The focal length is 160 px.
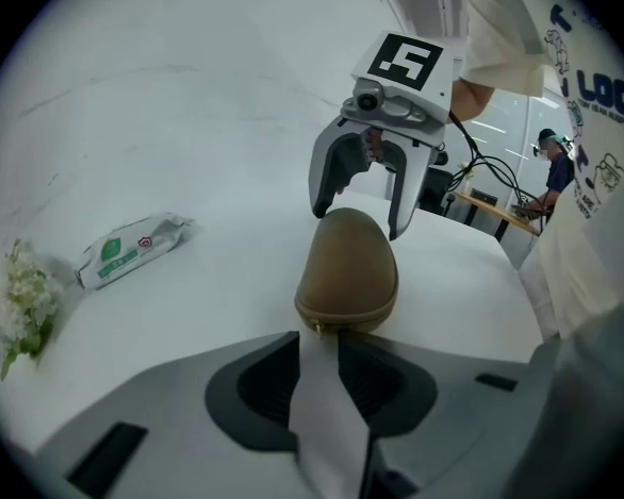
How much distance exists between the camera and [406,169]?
4.48 inches

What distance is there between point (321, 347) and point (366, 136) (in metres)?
0.194

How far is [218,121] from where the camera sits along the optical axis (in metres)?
0.250

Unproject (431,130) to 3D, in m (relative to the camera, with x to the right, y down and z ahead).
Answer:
(0.103, -0.106, 0.102)

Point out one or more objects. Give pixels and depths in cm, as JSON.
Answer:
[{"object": "case", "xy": [348, 270], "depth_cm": 10.8}]

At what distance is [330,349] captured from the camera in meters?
0.102

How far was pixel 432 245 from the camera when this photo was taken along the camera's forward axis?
23.8 cm

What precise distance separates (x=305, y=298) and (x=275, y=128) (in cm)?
42.5

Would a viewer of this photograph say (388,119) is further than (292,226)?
No

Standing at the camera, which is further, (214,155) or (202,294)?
(214,155)

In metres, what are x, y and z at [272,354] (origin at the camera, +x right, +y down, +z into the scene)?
(-0.023, 0.059, 0.079)

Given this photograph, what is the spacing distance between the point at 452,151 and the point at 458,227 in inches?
70.50

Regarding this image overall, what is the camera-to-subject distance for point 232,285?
0.154m

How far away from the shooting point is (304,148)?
0.442m

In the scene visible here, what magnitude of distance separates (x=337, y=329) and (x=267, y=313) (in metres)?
0.061

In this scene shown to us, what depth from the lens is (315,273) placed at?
0.111 m

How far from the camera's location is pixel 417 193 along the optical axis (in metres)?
0.114

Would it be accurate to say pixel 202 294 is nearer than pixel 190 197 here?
Yes
